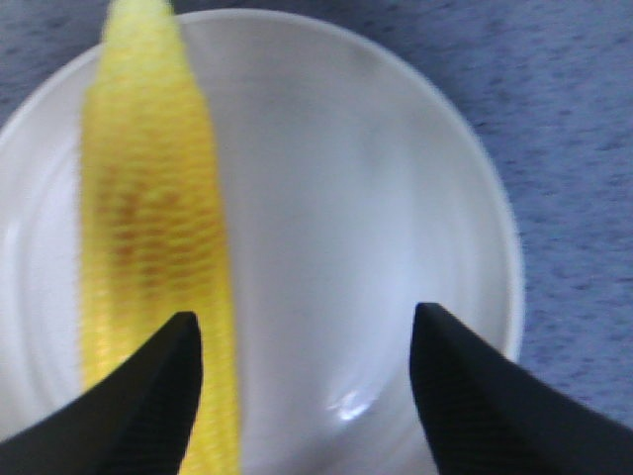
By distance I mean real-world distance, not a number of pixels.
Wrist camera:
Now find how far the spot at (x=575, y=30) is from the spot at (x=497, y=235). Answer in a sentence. The actual distance between the spot at (x=497, y=235) and the spot at (x=575, y=30) is close to 8.6 centimeters.
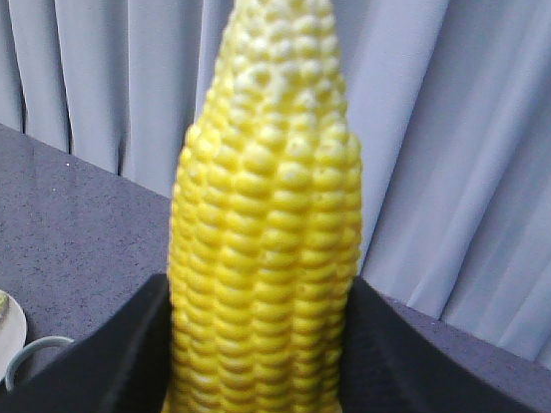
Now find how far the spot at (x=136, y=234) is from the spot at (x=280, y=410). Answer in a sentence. The actual distance between the spot at (x=280, y=410) and the spot at (x=136, y=234) is close to 71.5 centimeters.
